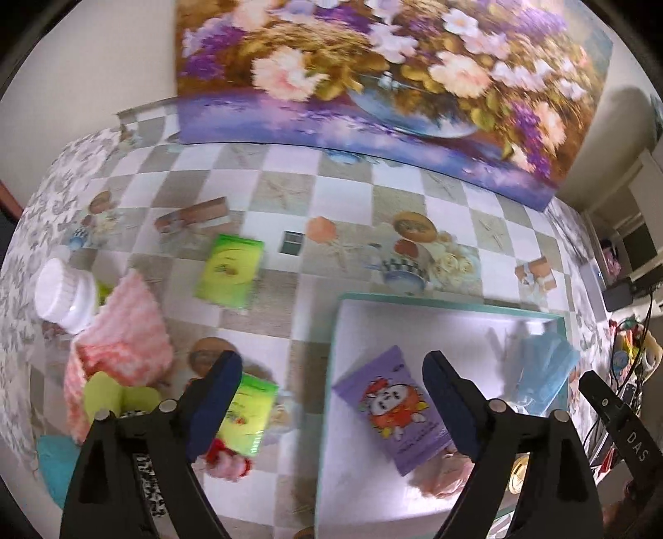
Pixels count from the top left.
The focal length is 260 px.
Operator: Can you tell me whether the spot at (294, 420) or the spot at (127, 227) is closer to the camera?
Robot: spot at (294, 420)
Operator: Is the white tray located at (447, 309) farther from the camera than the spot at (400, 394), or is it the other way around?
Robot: white tray located at (447, 309)
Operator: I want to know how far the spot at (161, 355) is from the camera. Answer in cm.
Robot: 19.6
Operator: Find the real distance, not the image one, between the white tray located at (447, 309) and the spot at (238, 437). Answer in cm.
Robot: 21.7
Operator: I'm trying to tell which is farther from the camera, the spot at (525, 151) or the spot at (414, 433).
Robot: spot at (525, 151)
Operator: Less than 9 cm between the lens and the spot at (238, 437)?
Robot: No.
